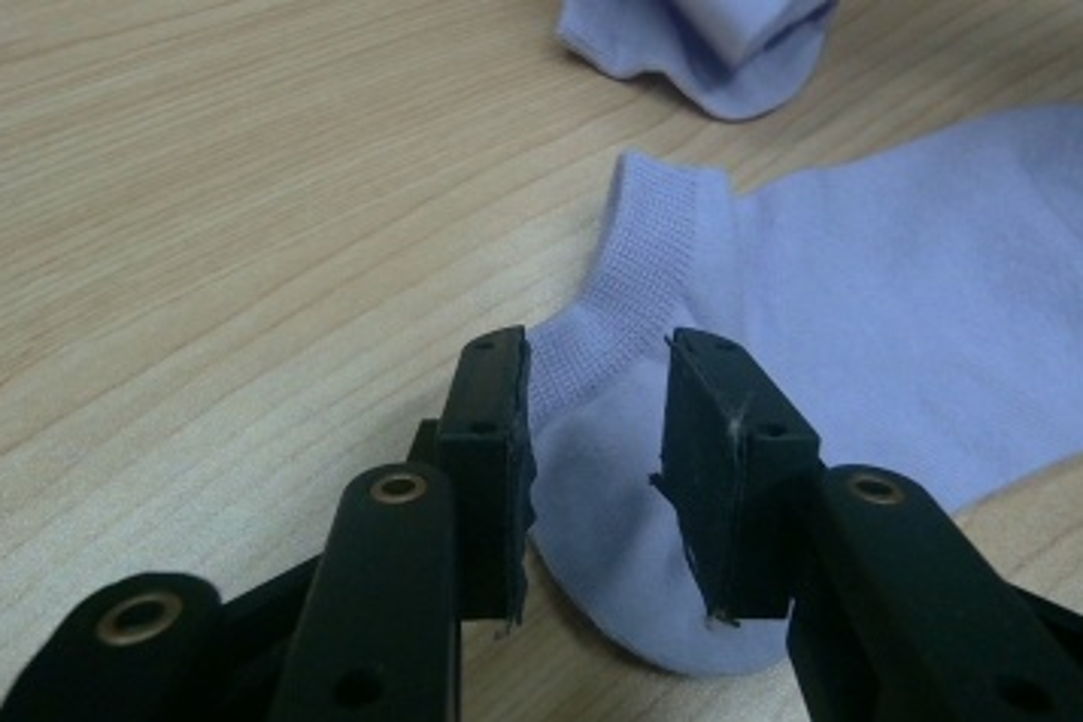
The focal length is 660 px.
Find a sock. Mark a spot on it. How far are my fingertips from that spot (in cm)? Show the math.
Where the fingertips would meet: pixel (593, 408), depth ≈ 11.4 cm
Sock: pixel (735, 50), depth ≈ 16.0 cm
Forward = object depth - fingertip depth = 16.0 - 11.4 = 4.6 cm
Right of the fingertips ≈ 3.9 cm
Down from the fingertips ≈ -8.4 cm
Straight-line distance = √(forward² + right² + down²) = √(4.6² + 3.9² + (-8.4)²) = 10.3 cm
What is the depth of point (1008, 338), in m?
0.14
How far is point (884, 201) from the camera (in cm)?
15.7
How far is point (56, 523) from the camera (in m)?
0.11
